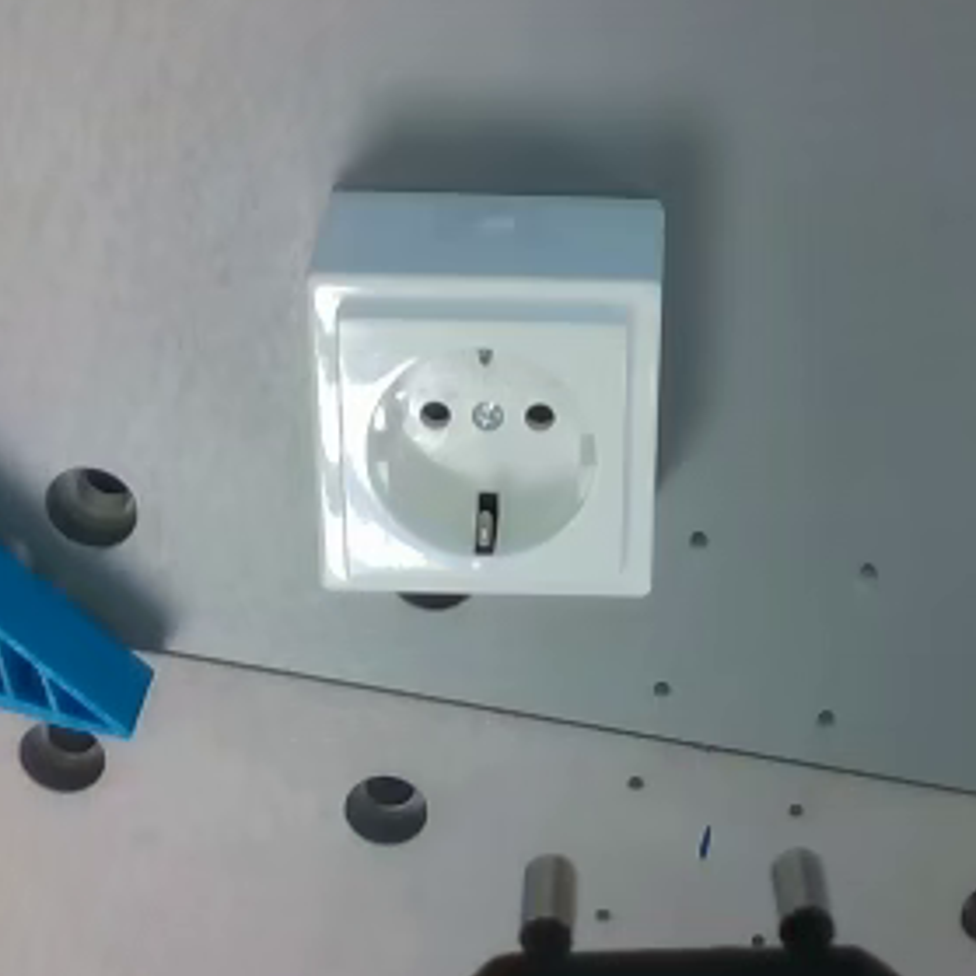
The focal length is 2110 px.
Prompt: What's the depth of the white socket in this frame? Round it.
Response: 35 cm

Prompt: Would the white socket make it through a 3 cm-wide passage?
Response: no

